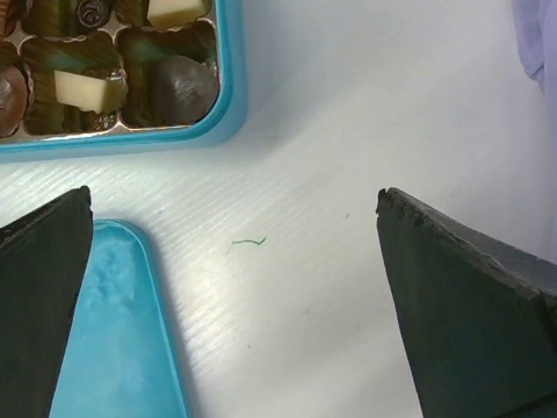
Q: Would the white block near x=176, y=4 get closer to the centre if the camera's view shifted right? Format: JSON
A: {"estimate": "no"}
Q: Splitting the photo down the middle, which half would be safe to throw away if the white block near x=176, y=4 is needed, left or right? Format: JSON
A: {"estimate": "right"}
